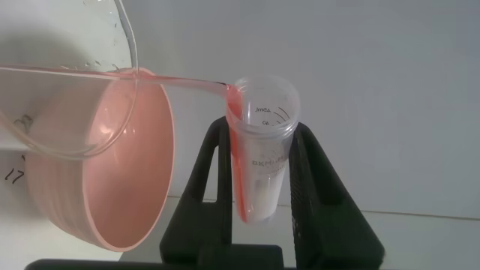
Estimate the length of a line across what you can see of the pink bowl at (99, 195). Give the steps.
True size ≈ 13.5 cm
Opposite edges: (50, 220), (173, 141)
Size in the image = √((173 - 50)² + (220 - 141)²) = 146 px
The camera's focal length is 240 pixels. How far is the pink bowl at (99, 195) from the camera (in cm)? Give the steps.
Depth = focal length × true size / size in the image = 240 × 13.5 / 146 = 22.2 cm
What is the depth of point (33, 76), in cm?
17.9
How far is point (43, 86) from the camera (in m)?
0.186
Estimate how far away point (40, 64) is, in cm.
18.5
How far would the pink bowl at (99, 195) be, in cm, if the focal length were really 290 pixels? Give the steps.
Depth = focal length × true size / size in the image = 290 × 13.5 / 146 = 26.8 cm
